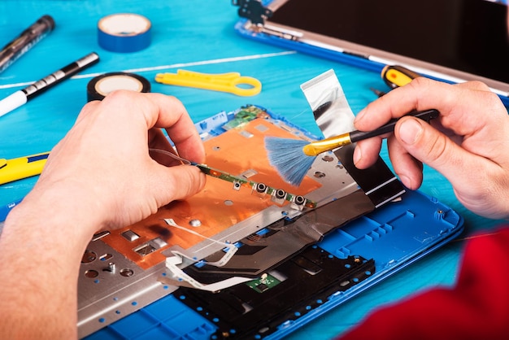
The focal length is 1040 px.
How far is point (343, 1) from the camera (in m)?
1.257
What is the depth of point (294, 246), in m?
0.899
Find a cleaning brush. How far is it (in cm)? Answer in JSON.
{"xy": [307, 151], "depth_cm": 93.0}
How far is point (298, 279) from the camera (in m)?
0.873
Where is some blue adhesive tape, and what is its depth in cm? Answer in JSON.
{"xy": [123, 32], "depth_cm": 120.9}
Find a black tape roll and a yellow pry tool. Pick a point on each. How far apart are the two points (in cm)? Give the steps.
Black tape roll: at (115, 84), depth ≈ 108.8 cm
Yellow pry tool: at (213, 81), depth ≈ 114.3 cm
Offset across the image ≈ 10.0 cm
Depth offset = 114.3 − 108.8 = 5.5 cm
Distance = √(offset across the image² + depth offset²) = √(10.0² + 5.5²) = 11.4 cm
